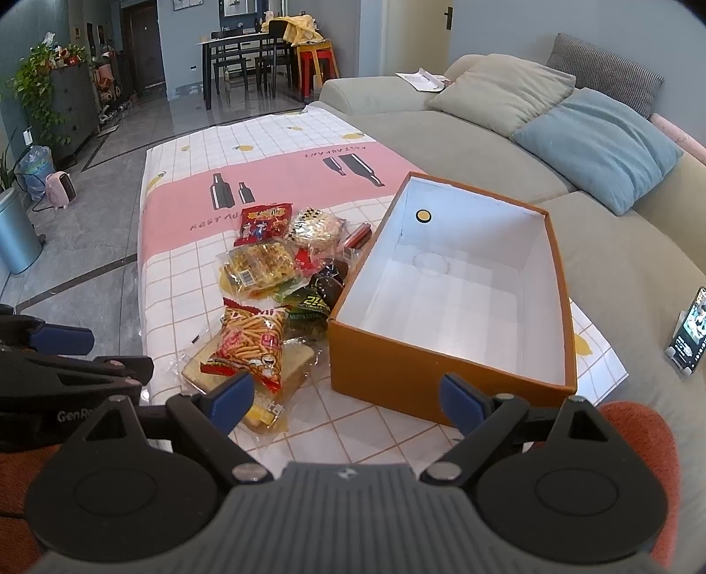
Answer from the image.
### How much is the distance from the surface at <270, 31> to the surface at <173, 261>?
310 centimetres

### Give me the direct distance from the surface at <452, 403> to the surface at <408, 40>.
307 centimetres

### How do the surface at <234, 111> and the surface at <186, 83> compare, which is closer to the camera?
the surface at <234, 111>

